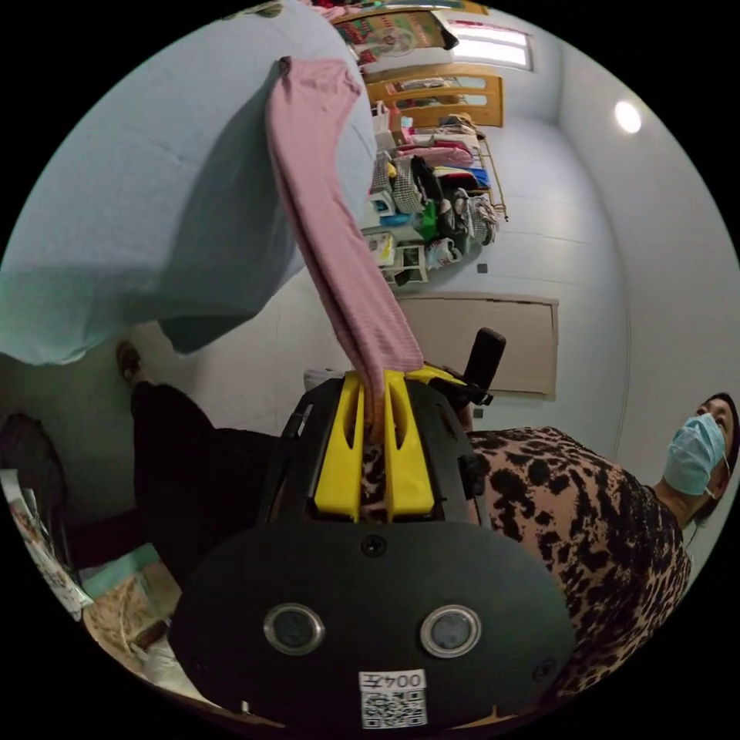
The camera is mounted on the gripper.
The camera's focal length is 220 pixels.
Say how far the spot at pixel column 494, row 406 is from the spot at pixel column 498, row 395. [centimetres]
13.6
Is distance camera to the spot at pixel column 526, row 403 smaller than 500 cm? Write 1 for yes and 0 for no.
1
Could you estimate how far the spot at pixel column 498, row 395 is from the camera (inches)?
90.9
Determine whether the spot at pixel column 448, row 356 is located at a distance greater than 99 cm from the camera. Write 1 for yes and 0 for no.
1
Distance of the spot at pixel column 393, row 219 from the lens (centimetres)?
173.9
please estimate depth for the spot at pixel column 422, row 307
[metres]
2.500
